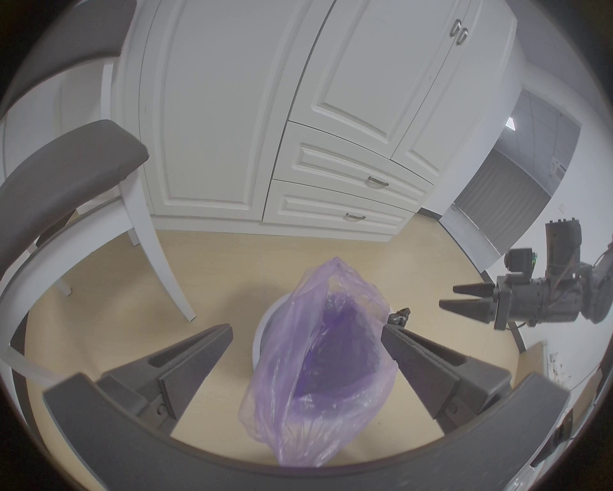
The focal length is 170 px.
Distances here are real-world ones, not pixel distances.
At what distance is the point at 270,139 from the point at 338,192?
310 millimetres

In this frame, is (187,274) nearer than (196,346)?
No

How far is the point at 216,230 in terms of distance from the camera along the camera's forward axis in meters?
0.604

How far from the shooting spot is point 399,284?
0.771m

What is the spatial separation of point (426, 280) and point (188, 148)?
1.295 metres

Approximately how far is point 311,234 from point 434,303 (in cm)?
80.1

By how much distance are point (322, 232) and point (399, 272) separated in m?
0.488

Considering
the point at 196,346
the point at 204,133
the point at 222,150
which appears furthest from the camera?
the point at 222,150

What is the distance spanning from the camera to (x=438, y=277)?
3.132 ft

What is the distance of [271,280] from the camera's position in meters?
0.560

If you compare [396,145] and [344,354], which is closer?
[344,354]

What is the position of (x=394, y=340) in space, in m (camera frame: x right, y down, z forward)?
(0.047, 0.050, 0.075)

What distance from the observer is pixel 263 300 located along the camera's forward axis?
501mm

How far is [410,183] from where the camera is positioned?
25.05 inches

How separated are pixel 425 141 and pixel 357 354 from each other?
2.461ft

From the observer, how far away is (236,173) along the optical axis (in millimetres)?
453

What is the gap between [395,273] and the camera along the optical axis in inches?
32.26

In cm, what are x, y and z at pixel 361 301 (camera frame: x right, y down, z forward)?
(11.0, 10.9, 30.7)

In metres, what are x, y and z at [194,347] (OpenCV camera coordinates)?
(-0.051, 0.047, 0.059)

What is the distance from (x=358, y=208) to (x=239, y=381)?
2.417 feet

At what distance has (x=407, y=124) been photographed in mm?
431

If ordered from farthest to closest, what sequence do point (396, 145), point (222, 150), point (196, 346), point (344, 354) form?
point (396, 145) → point (222, 150) → point (344, 354) → point (196, 346)

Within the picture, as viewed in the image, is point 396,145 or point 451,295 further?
point 451,295
